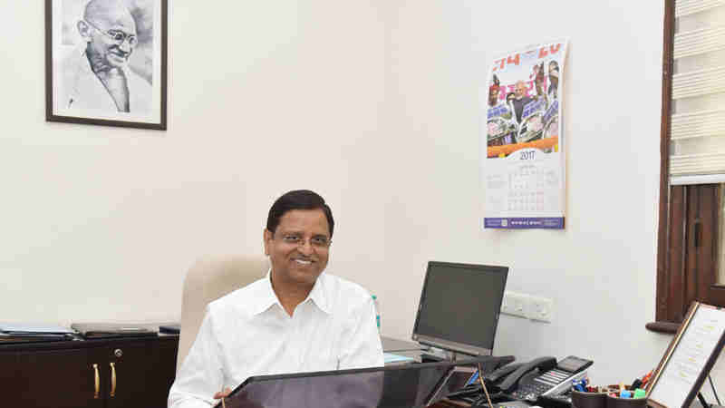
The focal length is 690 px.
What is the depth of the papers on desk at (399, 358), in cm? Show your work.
Opposite edges: (383, 359), (414, 359)
Physical span across the line of sight: about 11.1 cm
Span in the image = 414 - 383 = 31 px
Depth = focal length * physical span / span in the image = 690 * 11.1 / 31 = 247.1 cm
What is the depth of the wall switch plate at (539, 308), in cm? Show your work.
Opposite edges: (541, 297), (541, 321)
Physical span across the line of sight: about 8.7 cm
Span in the image = 321 - 297 = 24 px
Depth = focal length * physical span / span in the image = 690 * 8.7 / 24 = 250.1 cm
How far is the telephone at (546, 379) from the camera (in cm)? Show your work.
Opposite edges: (515, 400), (589, 359)
Physical span across the line of sight: about 24.5 cm
Span in the image = sqrt((589 - 515)^2 + (400 - 359)^2) = 85 px
Depth = focal length * physical span / span in the image = 690 * 24.5 / 85 = 198.9 cm
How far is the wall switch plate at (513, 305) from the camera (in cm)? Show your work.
Opposite edges: (513, 291), (513, 315)
Physical span across the line of sight: about 9.0 cm
Span in the image = 315 - 291 = 24 px
Depth = focal length * physical span / span in the image = 690 * 9.0 / 24 = 258.8 cm
